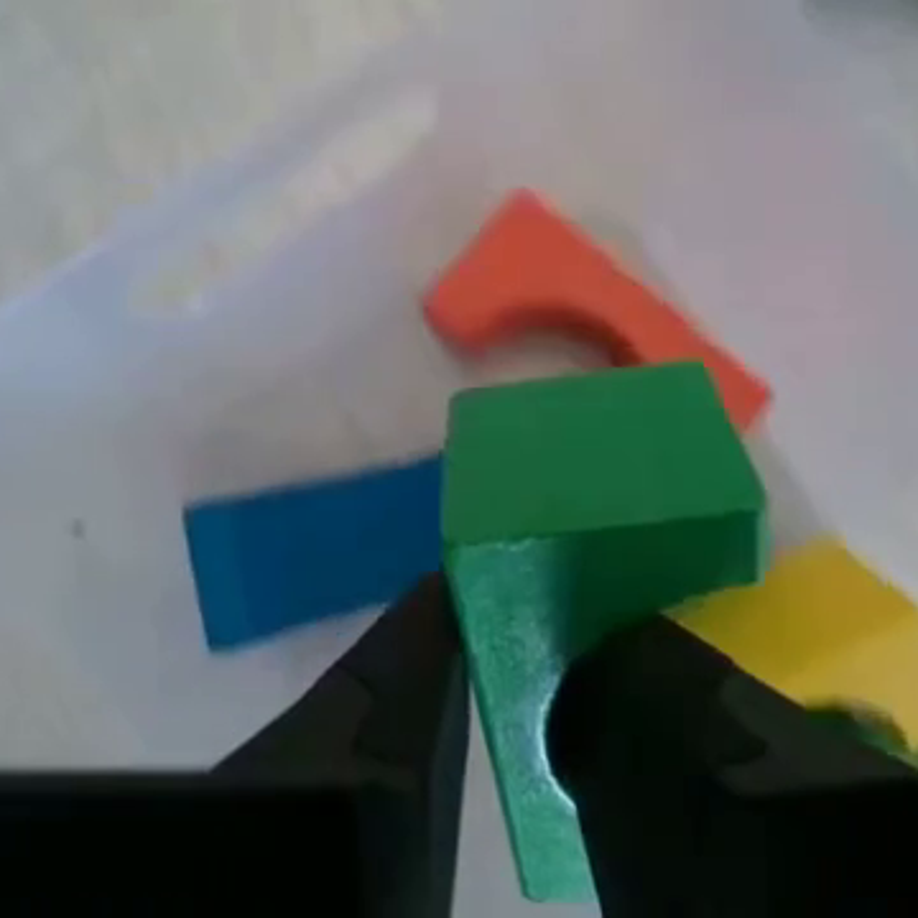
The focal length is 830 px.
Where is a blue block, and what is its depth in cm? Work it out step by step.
Location: (312, 549)
Opposite edges: (310, 483), (337, 615)
Apparent span = √((337 − 310)² + (615 − 483)²) = 135 px
Physical span ≈ 2.7 cm
Depth = focal length × physical span ÷ apparent span = 830 × 2.7 ÷ 135 = 16.6 cm
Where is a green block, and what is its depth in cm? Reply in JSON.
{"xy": [605, 498], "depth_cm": 8.3}
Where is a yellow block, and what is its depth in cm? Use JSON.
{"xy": [822, 628], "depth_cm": 13.9}
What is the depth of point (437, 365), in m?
0.19
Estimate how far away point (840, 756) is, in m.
0.06
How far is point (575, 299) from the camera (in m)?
0.17
